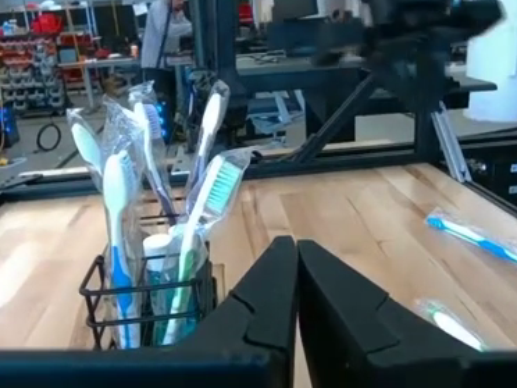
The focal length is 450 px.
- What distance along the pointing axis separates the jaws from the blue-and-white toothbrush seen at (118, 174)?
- 12.9 cm
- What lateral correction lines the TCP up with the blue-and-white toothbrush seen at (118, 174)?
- 8.3 cm to the left
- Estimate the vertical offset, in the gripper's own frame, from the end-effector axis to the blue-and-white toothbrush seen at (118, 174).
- 2.4 cm down
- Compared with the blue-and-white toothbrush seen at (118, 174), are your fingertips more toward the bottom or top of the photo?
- bottom
